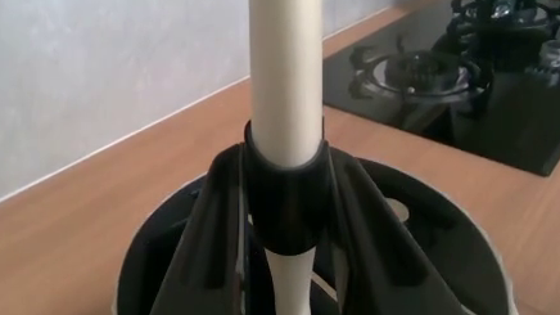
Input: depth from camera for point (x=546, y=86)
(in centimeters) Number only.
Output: 59.7
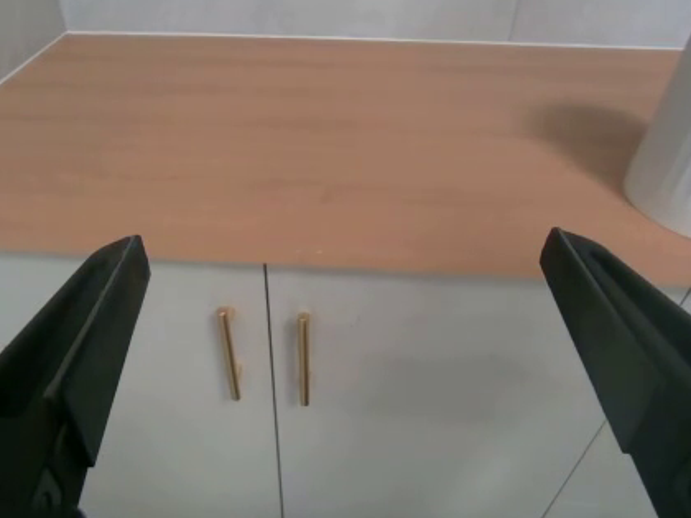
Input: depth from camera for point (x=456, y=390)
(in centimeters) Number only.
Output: 64.0
